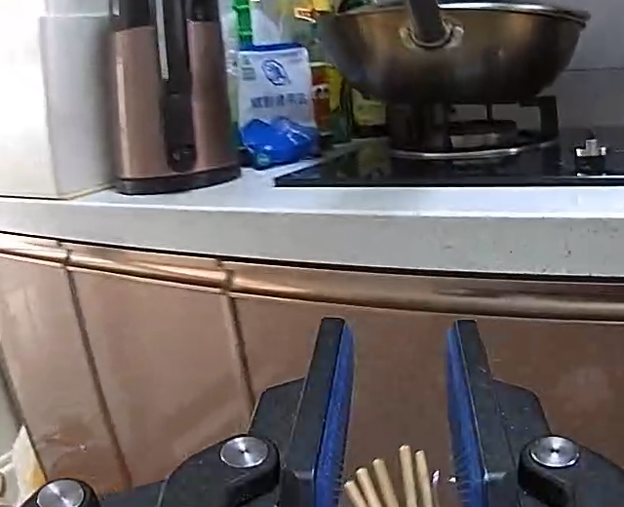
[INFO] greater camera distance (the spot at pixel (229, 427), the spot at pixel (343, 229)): the spot at pixel (229, 427)
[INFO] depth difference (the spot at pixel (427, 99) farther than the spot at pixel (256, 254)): 0.135 meters
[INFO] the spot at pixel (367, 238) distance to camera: 0.466 meters
